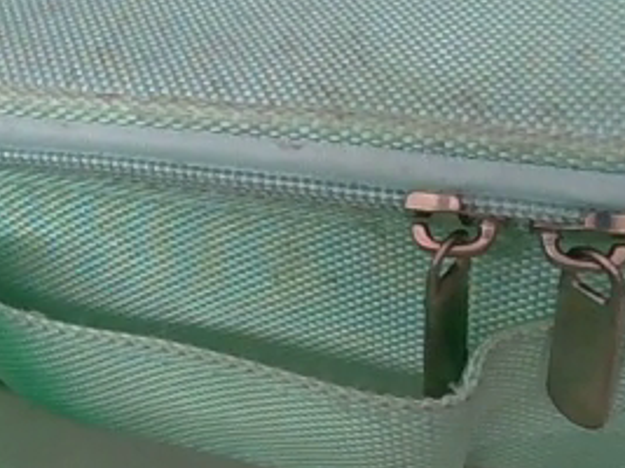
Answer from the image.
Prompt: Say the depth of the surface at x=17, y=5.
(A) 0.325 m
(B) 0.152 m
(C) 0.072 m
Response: B

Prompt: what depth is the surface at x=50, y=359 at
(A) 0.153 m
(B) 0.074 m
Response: A

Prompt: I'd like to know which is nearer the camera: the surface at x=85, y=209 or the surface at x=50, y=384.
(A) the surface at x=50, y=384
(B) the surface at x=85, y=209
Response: B

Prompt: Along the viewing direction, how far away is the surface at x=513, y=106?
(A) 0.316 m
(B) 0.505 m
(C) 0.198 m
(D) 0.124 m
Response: D

